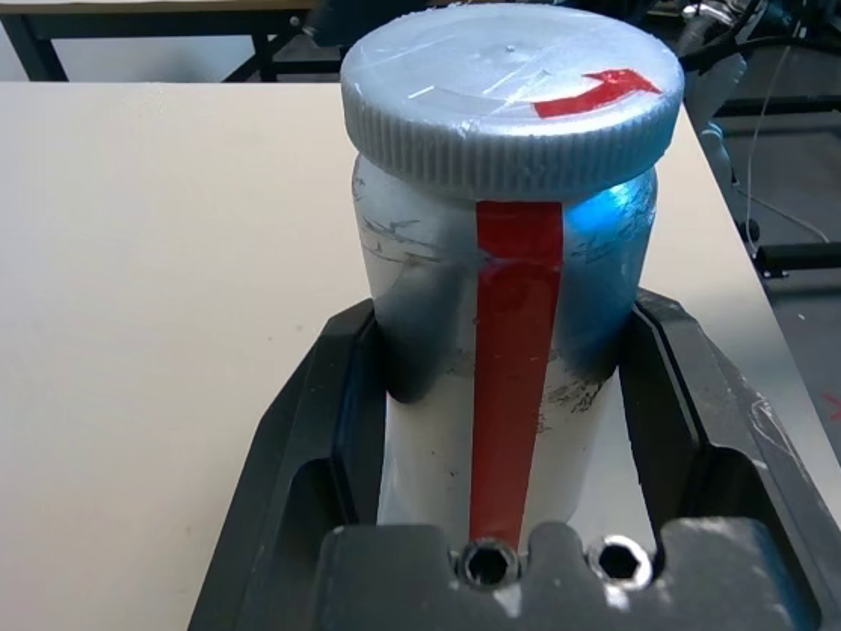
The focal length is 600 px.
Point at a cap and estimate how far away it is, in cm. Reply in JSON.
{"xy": [474, 100], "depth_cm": 8.1}
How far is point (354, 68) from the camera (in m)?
0.089
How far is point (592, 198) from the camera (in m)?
0.084
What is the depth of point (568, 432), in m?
0.116
